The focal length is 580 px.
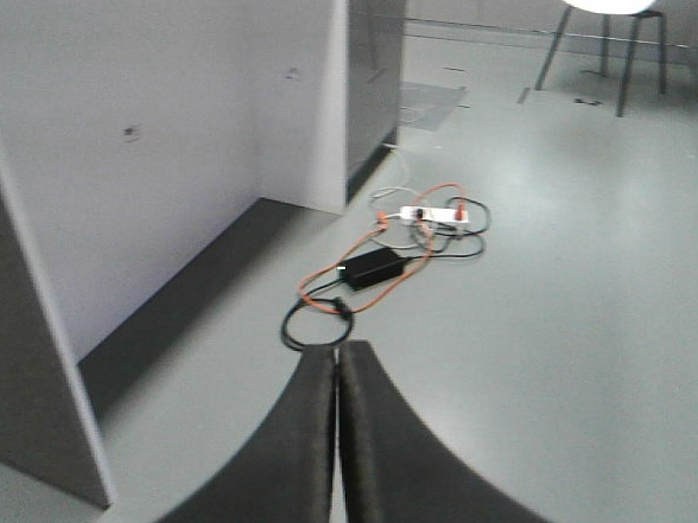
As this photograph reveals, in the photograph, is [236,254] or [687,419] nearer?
[687,419]

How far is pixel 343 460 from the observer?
110 mm

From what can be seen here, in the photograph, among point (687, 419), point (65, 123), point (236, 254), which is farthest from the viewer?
point (236, 254)

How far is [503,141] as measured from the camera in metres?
2.514

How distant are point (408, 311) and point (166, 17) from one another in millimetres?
945

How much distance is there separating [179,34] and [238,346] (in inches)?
30.77

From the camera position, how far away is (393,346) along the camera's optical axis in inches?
57.20

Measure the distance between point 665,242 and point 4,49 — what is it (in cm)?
185.4

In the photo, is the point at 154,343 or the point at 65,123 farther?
the point at 154,343

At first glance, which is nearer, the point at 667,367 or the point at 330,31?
the point at 667,367

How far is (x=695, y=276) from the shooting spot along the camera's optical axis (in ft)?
5.725

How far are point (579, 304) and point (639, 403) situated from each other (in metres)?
0.345

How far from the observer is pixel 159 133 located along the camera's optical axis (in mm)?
1444

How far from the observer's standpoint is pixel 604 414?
131.1 centimetres

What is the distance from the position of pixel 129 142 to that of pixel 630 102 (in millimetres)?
2538

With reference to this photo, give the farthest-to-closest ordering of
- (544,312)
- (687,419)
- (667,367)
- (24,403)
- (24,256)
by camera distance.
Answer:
(544,312) → (667,367) → (687,419) → (24,403) → (24,256)

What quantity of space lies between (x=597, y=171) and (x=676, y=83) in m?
1.309

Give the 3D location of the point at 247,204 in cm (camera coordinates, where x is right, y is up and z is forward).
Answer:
(-34.3, 19.2, 196.7)

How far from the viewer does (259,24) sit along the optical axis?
168.8 cm

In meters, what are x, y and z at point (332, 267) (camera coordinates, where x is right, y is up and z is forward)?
(-0.047, -0.018, 1.712)

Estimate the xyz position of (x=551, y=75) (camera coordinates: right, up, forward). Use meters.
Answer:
(1.125, 1.039, 3.271)

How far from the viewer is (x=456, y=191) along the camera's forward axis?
2.136 metres

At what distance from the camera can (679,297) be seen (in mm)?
1661
